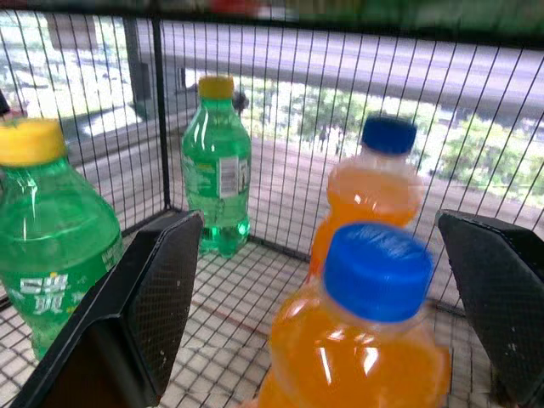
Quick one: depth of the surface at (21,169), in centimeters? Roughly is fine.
15 centimeters
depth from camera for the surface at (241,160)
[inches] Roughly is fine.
12 inches
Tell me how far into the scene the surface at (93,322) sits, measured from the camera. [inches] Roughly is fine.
2 inches
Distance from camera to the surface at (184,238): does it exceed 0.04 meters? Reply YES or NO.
YES
